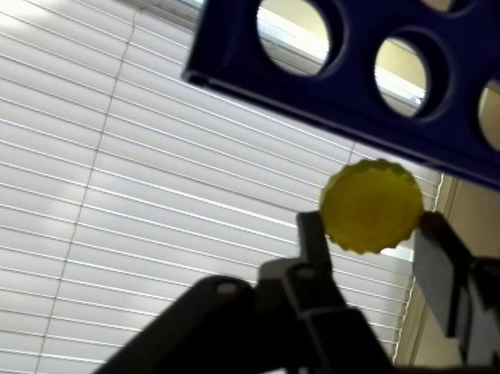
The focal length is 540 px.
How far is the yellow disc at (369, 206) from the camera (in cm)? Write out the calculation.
Physical span ≈ 3.0 cm
Endpoints: (322, 222), (419, 190)
Apparent span = √((419 − 322)² + (222 − 190)²) = 102 px
Distance from the camera = focal length × physical span ÷ apparent span = 540 × 3.0 ÷ 102 = 15.9 cm
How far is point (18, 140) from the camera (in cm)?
57.7
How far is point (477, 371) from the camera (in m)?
0.096
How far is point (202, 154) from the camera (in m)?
0.670
